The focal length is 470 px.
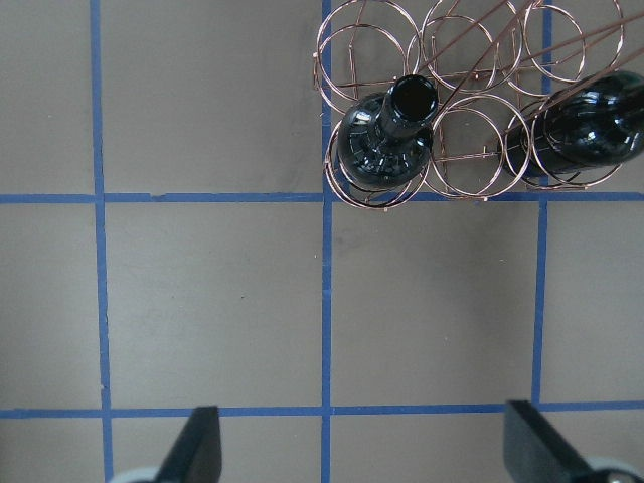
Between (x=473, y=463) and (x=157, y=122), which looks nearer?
(x=157, y=122)

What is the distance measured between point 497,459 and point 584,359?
15.1cm

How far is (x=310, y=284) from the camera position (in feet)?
1.681

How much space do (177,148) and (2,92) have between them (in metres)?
0.191

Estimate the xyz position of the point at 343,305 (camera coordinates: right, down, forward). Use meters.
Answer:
(0.018, 0.075, 0.515)

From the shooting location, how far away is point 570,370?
528 mm

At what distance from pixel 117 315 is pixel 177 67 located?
0.274m

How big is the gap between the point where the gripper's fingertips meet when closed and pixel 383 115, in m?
0.177

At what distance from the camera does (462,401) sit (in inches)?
20.78

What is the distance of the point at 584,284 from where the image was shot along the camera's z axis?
52.1cm

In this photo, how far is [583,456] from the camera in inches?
21.19

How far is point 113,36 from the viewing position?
1.589ft

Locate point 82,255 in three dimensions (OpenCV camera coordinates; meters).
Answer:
(-0.265, 0.019, 0.502)

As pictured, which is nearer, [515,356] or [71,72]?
[71,72]

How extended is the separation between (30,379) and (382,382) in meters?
0.391

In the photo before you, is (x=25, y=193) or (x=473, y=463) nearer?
(x=25, y=193)

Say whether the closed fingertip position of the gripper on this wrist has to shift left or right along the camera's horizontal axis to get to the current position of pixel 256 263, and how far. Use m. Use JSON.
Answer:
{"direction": "left", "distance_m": 0.089}

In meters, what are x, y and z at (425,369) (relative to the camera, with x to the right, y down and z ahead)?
(0.110, 0.148, 0.523)

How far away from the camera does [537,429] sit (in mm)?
124

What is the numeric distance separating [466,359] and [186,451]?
0.458 metres

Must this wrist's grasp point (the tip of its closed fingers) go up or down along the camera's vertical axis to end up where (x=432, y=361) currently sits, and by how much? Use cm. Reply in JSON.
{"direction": "down", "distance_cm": 7.9}

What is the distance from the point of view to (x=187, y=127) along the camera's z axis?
494mm

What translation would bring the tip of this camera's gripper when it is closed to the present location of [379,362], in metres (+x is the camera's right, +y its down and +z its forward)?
(0.048, 0.080, 0.362)

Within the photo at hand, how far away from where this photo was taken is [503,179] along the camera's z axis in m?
0.507

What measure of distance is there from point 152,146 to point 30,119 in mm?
130
